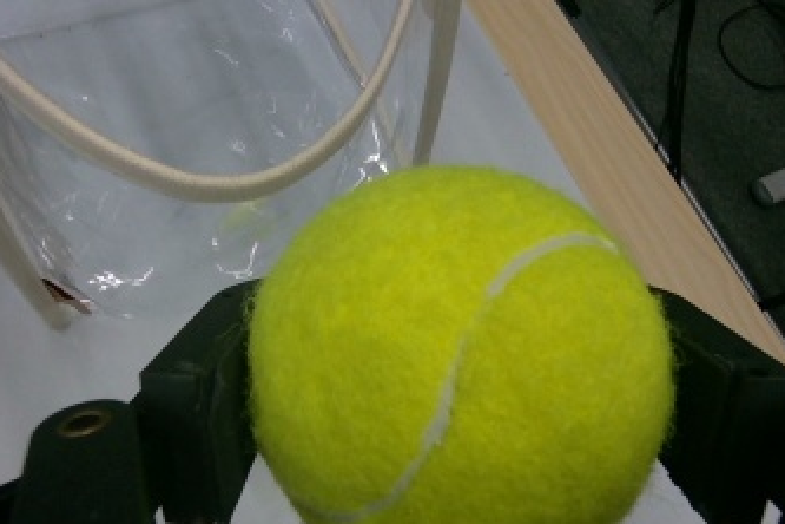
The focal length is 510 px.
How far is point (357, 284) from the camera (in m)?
0.065
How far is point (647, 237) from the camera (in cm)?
38.6
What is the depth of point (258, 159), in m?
0.340
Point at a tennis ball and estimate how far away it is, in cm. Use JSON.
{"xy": [460, 350], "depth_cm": 6.0}
